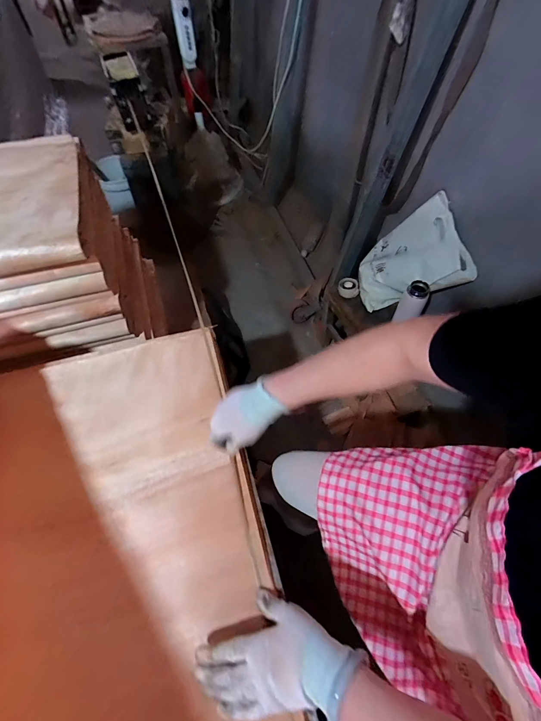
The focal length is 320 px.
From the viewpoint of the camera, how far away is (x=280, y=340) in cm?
131.9

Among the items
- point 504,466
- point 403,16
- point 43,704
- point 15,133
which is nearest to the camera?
point 504,466

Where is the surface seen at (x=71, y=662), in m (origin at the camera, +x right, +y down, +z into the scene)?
(-0.247, 0.375, 0.402)

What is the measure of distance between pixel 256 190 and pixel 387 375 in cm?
175.4

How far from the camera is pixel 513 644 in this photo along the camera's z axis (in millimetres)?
219

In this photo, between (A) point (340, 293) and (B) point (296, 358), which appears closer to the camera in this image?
(A) point (340, 293)

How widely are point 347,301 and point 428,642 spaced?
2.718ft

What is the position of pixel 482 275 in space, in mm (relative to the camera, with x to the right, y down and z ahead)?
(547, -218, 835)

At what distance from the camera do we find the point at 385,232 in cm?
115.7

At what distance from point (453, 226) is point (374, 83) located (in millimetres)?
565

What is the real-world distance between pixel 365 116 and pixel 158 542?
1.43 meters

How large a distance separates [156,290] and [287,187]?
3.610 ft

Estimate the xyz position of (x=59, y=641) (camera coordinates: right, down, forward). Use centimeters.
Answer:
(-26.9, 35.8, 41.2)

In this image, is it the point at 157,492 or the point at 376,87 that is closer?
the point at 157,492

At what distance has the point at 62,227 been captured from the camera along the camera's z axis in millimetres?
661

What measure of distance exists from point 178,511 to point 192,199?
1521 mm

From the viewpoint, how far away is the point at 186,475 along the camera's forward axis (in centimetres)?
54.2

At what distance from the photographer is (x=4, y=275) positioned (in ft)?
2.16

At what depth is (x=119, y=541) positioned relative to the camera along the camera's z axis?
48.9 centimetres

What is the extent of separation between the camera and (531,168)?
2.163ft

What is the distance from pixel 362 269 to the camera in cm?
100.2

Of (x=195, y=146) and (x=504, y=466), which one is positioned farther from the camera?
(x=195, y=146)

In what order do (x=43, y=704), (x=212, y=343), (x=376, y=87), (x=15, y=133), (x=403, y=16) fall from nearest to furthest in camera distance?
(x=43, y=704) → (x=212, y=343) → (x=403, y=16) → (x=376, y=87) → (x=15, y=133)
